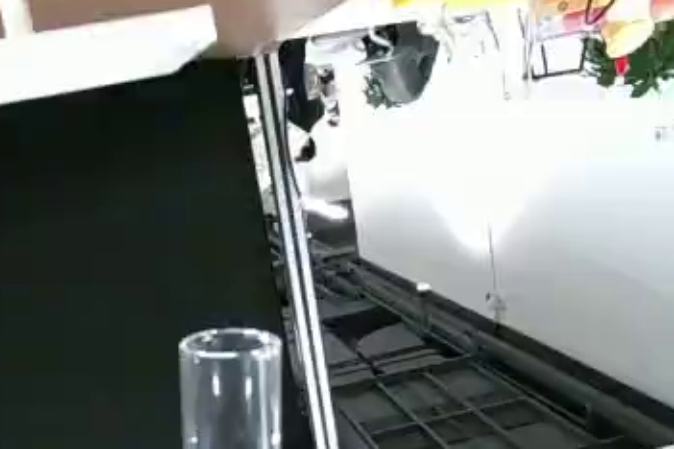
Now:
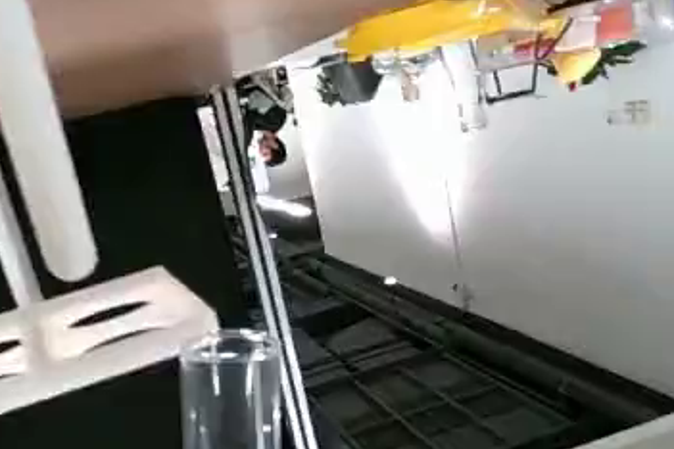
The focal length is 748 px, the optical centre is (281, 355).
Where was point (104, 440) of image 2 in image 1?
[122, 400]
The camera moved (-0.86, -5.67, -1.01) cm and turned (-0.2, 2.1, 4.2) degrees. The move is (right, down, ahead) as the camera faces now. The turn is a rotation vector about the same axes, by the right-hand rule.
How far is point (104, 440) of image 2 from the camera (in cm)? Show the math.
In image 1: (122, 400)
Lens distortion: small
Without the rotation = (122, 400) rotated by (0.2, -2.1, -4.2) degrees = (97, 410)
Disparity in y = 410 − 440 = -30 px
Pixels from centre = 410 − 355 = 55 px
Depth = (focal length × move down − pixels from centre × move ahead) ÷ disparity = (748 × (-5.67) − 55 × (-1.01)) ÷ (-30) = (-4241.16 − (-55.55)) ÷ (-30) = -4185.61 ÷ (-30) = 139.5 cm
